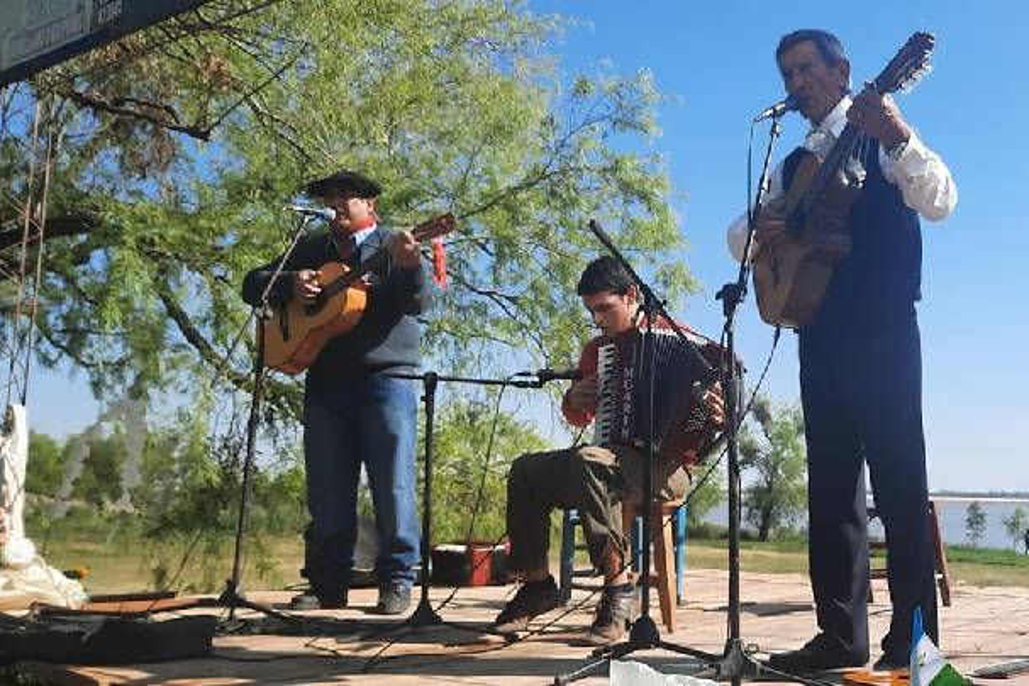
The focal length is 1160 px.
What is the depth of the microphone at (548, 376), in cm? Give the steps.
Opposite edges: (522, 376), (578, 371)
Actual span parallel to the image plane ≈ 17.7 cm
Span in pixels = √((578 - 522)² + (376 - 371)²) = 56 px
Depth = focal length × actual span / span in pixels = 1160 × 17.7 / 56 = 366.6 cm
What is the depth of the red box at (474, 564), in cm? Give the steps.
Opposite edges: (430, 564), (508, 564)
Actual span parallel to the image plane ≈ 38.3 cm
Span in pixels = 508 - 430 = 78 px
Depth = focal length × actual span / span in pixels = 1160 × 38.3 / 78 = 569.6 cm
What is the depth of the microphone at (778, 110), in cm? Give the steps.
Opposite edges: (752, 119), (798, 100)
Actual span parallel to the image plane ≈ 13.1 cm
Span in pixels = √((798 - 752)² + (119 - 100)²) = 50 px
Depth = focal length × actual span / span in pixels = 1160 × 13.1 / 50 = 303.9 cm
